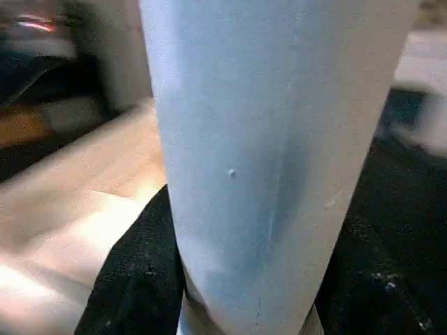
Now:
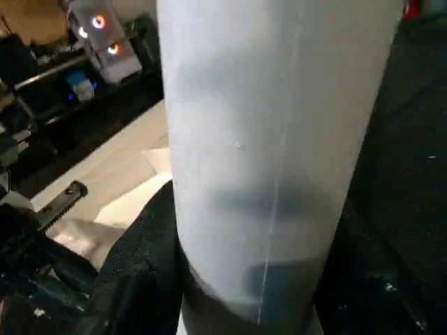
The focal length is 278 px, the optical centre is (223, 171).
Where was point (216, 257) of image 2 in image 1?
out of view
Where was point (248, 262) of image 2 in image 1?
out of view
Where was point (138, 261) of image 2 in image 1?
on the gripper
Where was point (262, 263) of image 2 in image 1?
out of view
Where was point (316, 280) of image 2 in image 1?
on the gripper
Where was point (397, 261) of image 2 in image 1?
on the gripper
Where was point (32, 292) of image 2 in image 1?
out of view
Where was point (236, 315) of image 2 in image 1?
out of view
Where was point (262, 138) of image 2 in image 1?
out of view
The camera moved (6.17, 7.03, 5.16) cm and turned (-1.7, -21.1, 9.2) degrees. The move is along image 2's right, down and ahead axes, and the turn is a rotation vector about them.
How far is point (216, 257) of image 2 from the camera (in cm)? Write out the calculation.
In image 1: out of view, so can't triangulate
Estimated depth: about 6.4 cm
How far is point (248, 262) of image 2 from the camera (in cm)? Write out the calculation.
In image 1: out of view, so can't triangulate
Estimated depth: about 6.2 cm
